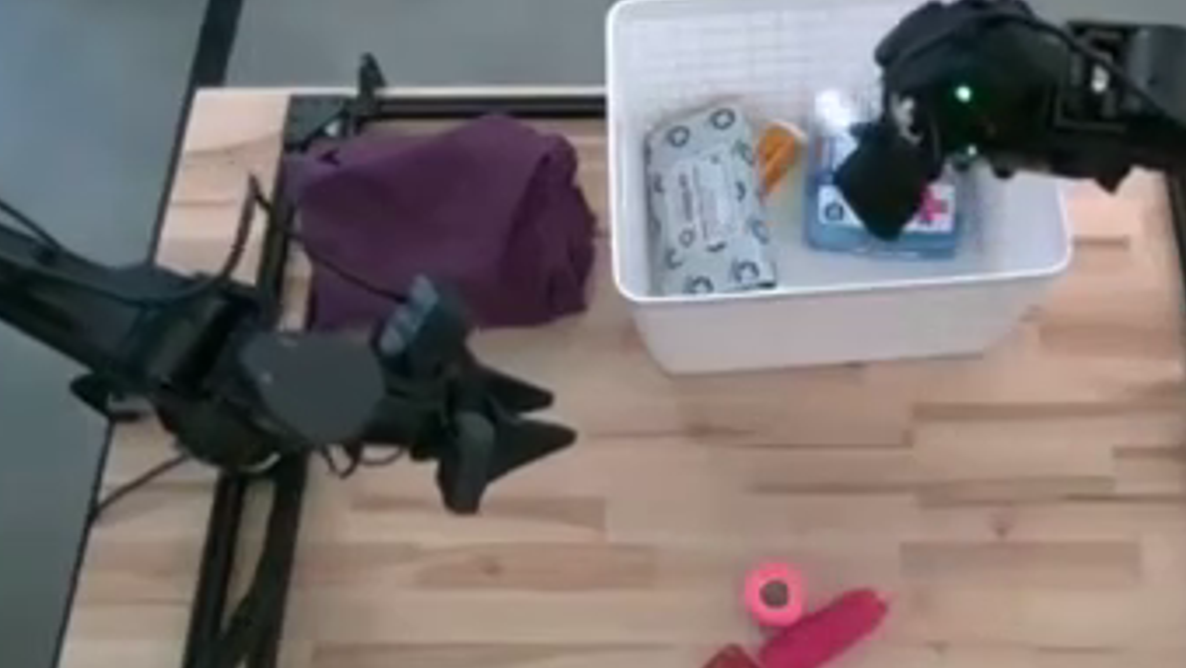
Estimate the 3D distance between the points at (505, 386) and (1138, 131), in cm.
44.7
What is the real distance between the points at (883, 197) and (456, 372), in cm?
31.5
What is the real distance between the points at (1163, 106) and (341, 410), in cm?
47.2
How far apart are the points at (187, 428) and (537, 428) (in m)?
0.334
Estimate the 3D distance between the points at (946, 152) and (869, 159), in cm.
5.6
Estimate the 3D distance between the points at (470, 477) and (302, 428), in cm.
10.4
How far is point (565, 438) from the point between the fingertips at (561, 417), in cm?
3.1
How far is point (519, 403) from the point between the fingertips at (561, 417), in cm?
3.5
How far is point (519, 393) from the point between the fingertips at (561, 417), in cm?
3.6
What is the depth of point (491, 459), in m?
0.658
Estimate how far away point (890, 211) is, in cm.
73.2
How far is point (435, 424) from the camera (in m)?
0.707
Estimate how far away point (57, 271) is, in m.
0.662
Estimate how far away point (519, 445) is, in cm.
72.6
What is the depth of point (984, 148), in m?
0.699
